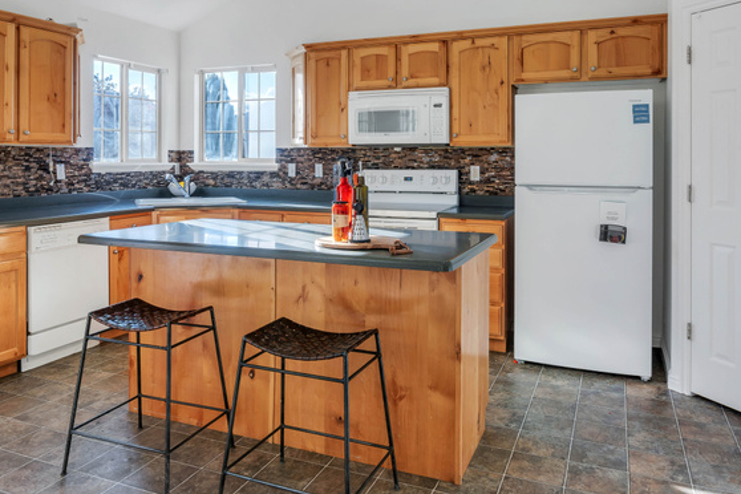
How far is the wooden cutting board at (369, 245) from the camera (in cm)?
229.5
